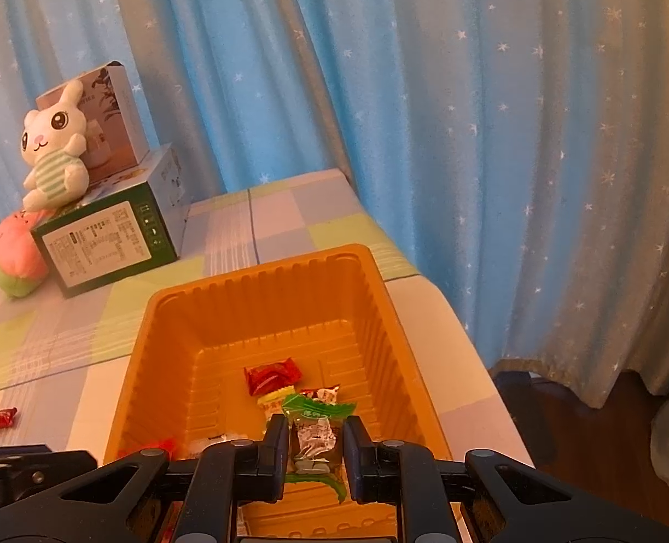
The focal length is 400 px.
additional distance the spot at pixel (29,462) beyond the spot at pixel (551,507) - 2.3 in
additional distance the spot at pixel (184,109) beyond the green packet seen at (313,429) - 22.3 in
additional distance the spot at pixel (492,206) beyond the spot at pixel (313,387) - 19.8 in
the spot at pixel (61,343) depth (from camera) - 17.5 in
